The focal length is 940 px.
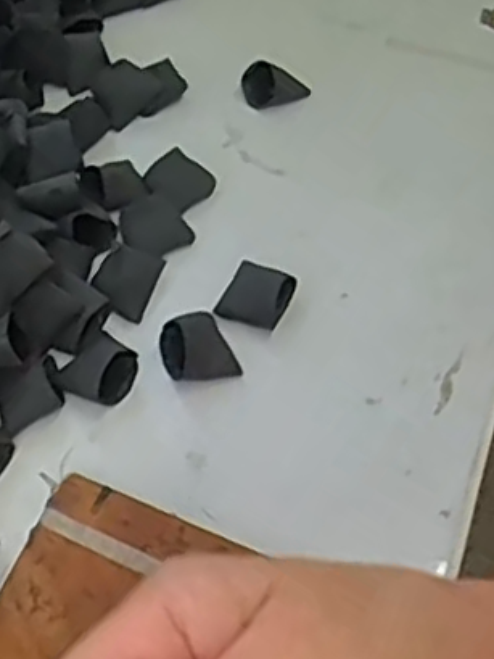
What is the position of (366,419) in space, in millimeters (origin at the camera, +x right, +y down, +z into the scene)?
(61, 46, 501)

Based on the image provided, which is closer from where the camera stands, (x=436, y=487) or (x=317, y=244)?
(x=436, y=487)

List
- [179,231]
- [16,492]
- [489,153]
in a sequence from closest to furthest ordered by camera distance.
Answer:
[16,492] → [179,231] → [489,153]

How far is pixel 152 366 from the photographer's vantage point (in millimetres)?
505

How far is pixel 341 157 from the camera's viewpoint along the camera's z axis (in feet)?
2.021

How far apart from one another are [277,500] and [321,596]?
25.3 cm

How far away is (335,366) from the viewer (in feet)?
1.704

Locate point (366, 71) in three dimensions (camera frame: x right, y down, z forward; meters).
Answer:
(0.081, -0.178, 0.649)

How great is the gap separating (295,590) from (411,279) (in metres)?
0.363

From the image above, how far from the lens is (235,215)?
57.0cm

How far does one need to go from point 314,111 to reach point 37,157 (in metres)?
0.191

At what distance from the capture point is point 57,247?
0.522 meters

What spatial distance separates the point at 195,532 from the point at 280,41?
382mm

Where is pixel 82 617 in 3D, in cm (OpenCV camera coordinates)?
(-7.3, 12.7, 41.8)

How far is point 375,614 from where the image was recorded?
222 mm

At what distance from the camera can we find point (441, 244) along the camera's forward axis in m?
0.580

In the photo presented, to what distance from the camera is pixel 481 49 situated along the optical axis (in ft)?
2.212

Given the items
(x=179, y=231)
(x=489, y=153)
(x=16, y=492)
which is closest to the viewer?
(x=16, y=492)

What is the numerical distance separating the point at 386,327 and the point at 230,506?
0.464 ft

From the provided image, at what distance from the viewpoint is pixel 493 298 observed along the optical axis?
549 mm

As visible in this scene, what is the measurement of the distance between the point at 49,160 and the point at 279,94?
6.61 inches

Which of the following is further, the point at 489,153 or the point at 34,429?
the point at 489,153
